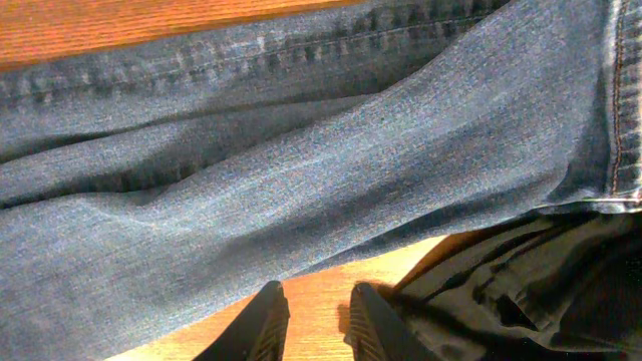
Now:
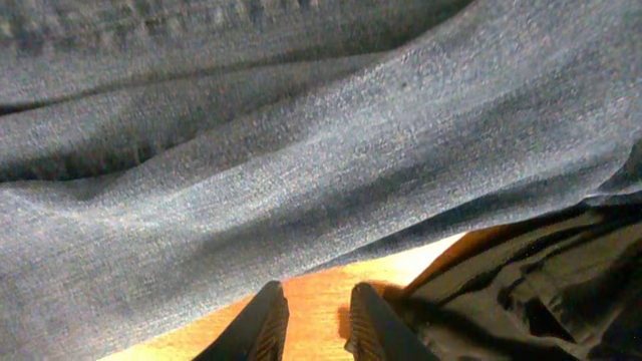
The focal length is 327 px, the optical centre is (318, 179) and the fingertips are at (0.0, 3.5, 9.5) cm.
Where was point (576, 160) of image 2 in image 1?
[525, 176]
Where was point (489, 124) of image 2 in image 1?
[452, 148]
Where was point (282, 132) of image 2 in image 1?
[295, 153]
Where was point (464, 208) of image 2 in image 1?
[438, 214]
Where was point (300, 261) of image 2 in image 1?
[307, 257]
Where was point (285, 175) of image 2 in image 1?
[295, 188]
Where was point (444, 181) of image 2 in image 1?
[419, 191]
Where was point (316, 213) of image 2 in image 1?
[319, 219]
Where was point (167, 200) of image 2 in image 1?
[202, 207]
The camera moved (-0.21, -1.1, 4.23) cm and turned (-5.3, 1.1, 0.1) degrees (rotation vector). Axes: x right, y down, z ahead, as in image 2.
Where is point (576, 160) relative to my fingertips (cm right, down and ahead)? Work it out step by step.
Match in image 1: (525, 176)
Lens distortion: small
Corrected for the turn = (525, 176) rotated by (5.3, -1.1, -0.1) degrees = (517, 145)
Shift in x = 517 - 576 = -59 px
Pixels from centre = 517 - 318 = 199 px
Depth = (focal length × move right - pixels from centre × move ahead) / shift = (327 × (-0.21) - 199 × 4.23) / (-59) = (-68.67 - 841.77) / (-59) = -910.44 / (-59) = 15.4 cm
Right of the camera = (x - centre x) × depth / focal length = (576 - 318) × 15.4 / 327 = 12.2 cm
Down from the camera = (y - centre y) × depth / focal length = (160 - 179) × 15.4 / 327 = -0.9 cm
Offset = (right, down, depth) - fingertips = (12.2, -0.9, 15.4) - (0.0, 3.5, 9.5) = (12.2, -4.4, 5.9) cm
If I closed now, would that point be between the fingertips? no
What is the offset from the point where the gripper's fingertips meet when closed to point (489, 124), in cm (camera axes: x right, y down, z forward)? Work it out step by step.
Match in image 1: (452, 148)
Lens distortion: small
Corrected for the turn = (452, 148) rotated by (5.3, -1.1, -0.1) degrees = (446, 117)
Shift in x = 446 - 489 = -43 px
Pixels from centre = 446 - 318 = 128 px
Depth = (focal length × move right - pixels from centre × move ahead) / shift = (327 × (-0.21) - 128 × 4.23) / (-43) = (-68.67 - 541.44) / (-43) = -610.11 / (-43) = 14.2 cm
Right of the camera = (x - centre x) × depth / focal length = (489 - 318) × 14.2 / 327 = 7.4 cm
Down from the camera = (y - centre y) × depth / focal length = (124 - 179) × 14.2 / 327 = -2.4 cm
Offset = (right, down, depth) - fingertips = (7.4, -2.4, 14.2) - (0.0, 3.5, 9.5) = (7.4, -5.9, 4.7) cm
If I closed now, would that point be between the fingertips? no
